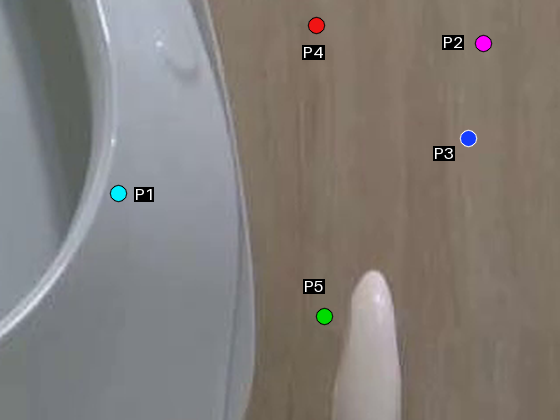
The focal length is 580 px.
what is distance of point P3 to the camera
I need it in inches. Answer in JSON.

{"estimate_in": 21.8}

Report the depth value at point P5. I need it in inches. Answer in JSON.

{"estimate_in": 24.5}

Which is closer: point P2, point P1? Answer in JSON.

{"estimate": "point P1"}

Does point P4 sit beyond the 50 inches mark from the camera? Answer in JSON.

{"estimate": false}

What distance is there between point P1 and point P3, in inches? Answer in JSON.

{"estimate_in": 15.5}

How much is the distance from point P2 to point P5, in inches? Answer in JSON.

{"estimate_in": 10.5}

